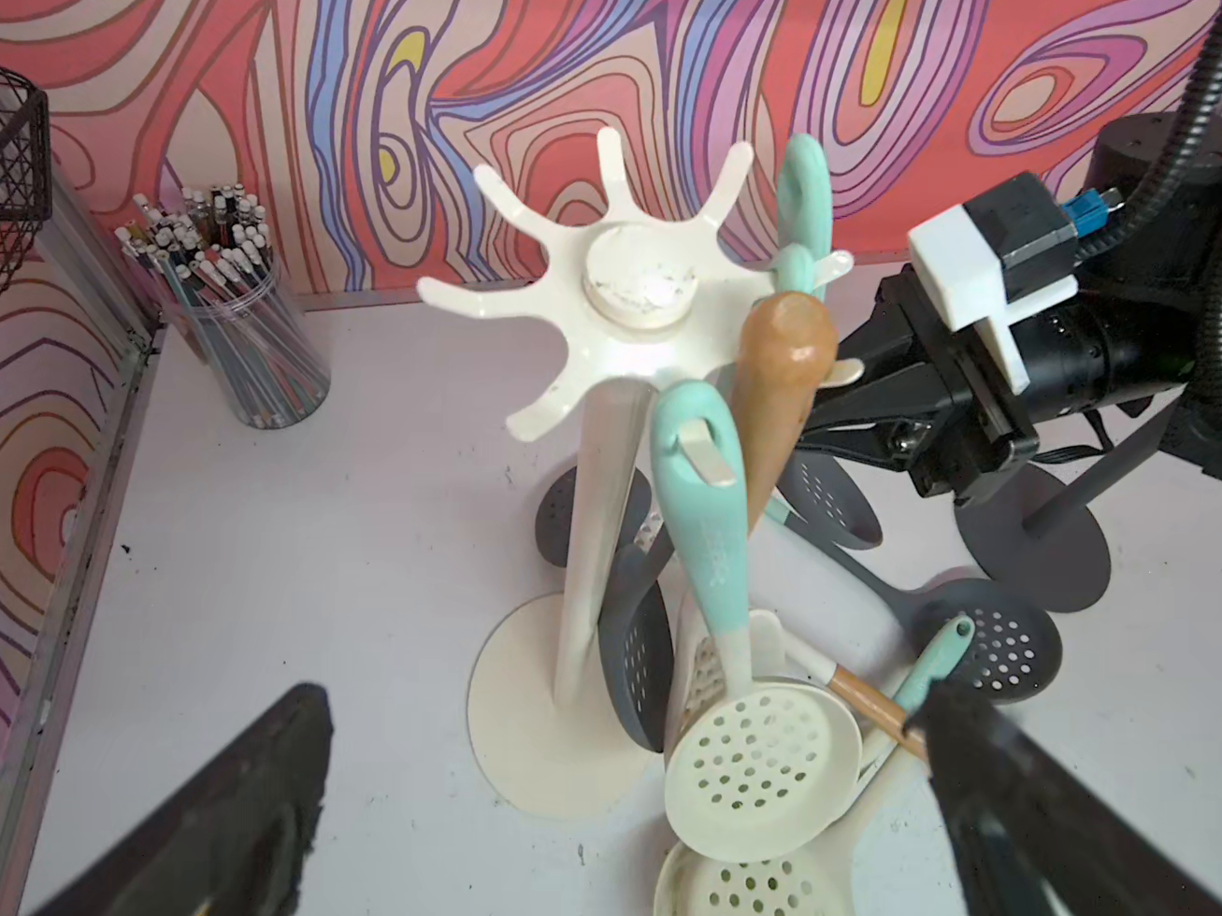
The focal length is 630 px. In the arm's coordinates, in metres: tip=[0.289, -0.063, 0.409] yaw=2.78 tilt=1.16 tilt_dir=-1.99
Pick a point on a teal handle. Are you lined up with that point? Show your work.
Teal handle: pixel (705, 512)
Going straight down, the gripper lands at: (545, 872)
Error right in the picture ~ 0.020 m
Error up in the picture ~ 0.042 m
Picture right, in the arm's axes = (cos(yaw), sin(yaw)) = (cos(2.78), sin(2.78)) = (-0.935, 0.354)
Picture up, in the arm's axes = (-sin(yaw), cos(yaw)) = (-0.354, -0.935)
Move = error right * picture right + error up * picture up = 0.020 * (-0.935, 0.354) + 0.042 * (-0.354, -0.935) = (-0.034, -0.032) m
New position = tip + move = (0.289, -0.063) + (-0.034, -0.032) = (0.255, -0.095) m
Length of the move = sqrt((-0.034)**2 + (-0.032)**2) = 0.047 m
Lined up (within 0.02 m)? 0.047 >= 0.02, so no
